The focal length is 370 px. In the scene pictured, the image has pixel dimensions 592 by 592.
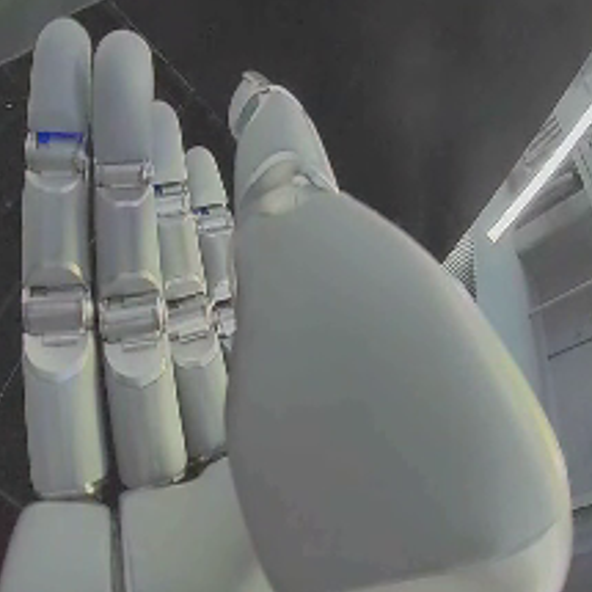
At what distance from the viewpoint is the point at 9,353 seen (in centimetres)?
57.8

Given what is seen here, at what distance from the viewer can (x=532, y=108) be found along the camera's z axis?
1.109m

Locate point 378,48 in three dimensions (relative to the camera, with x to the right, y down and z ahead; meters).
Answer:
(0.256, -0.612, 1.023)

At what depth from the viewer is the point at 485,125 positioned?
1.145 meters

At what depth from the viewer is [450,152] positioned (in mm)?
1199

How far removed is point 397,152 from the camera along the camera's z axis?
3.948 feet

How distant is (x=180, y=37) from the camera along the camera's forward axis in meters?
0.917

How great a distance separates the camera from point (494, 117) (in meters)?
1.127

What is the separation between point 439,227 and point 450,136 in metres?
0.294

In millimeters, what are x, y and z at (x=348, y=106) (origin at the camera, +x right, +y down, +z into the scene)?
(168, -488, 1119)

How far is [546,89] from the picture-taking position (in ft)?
3.525

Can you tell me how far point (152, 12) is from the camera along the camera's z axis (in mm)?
857

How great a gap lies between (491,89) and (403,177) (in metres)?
0.405

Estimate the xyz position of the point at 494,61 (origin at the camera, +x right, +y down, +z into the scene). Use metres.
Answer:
(0.672, -0.615, 1.032)

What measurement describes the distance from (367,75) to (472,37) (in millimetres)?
374

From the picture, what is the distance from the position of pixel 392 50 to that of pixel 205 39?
57.9 centimetres
